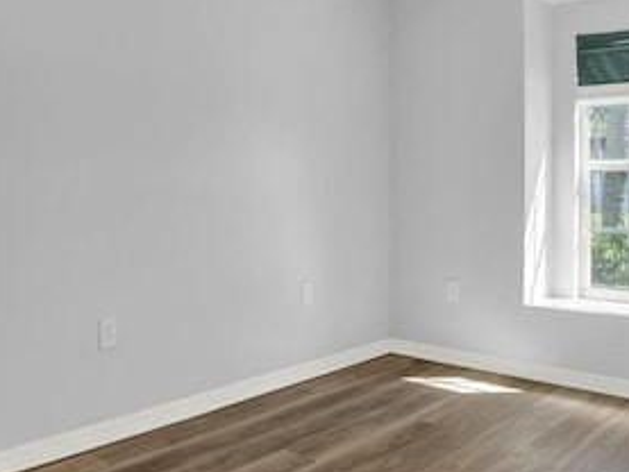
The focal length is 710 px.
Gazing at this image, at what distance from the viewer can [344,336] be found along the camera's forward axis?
4593 mm

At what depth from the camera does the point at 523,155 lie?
4.28 m

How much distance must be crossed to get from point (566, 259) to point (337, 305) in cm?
147

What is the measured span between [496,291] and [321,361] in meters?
1.16

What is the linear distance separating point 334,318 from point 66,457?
74.1 inches

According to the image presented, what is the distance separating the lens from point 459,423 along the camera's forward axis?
3.54 meters

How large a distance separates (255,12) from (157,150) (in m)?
1.04

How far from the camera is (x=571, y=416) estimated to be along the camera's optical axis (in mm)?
3633

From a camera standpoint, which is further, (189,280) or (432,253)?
(432,253)

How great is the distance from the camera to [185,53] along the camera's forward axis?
3.48 m

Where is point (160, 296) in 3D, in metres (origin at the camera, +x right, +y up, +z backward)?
(-0.74, -0.28, -3.46)

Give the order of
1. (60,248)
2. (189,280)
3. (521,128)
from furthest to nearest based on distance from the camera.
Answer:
(521,128) > (189,280) > (60,248)

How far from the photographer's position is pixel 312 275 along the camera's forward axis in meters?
4.33

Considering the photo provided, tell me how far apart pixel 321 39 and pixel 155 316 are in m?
1.97

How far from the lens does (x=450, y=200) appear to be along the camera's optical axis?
4.61m

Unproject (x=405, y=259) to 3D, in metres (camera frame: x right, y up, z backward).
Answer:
(0.62, -0.15, -4.85)

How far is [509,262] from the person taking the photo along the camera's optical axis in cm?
438

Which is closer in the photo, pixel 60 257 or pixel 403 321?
pixel 60 257

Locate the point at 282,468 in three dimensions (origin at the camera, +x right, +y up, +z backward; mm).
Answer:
(-130, -943, -3017)

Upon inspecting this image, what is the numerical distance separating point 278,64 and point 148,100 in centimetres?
95

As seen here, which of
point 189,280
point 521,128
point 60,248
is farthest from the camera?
point 521,128

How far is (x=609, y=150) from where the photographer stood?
4.36 m

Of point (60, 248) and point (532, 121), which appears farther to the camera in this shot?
point (532, 121)
